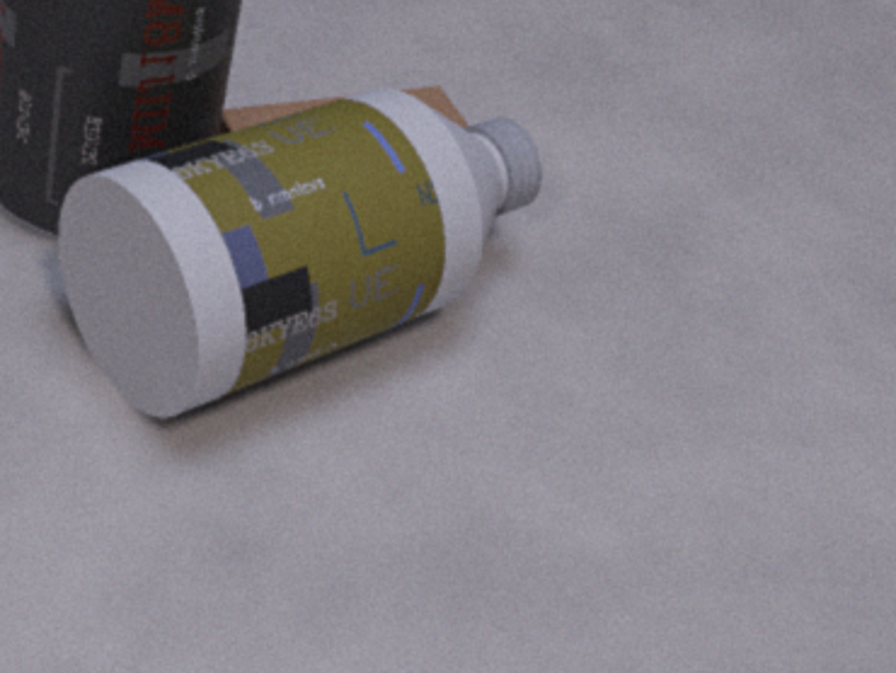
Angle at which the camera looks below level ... 41°
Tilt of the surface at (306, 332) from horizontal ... 90°
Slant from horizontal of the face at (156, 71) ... 90°
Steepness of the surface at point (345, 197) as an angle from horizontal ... 31°
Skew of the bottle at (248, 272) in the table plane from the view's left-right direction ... 40°
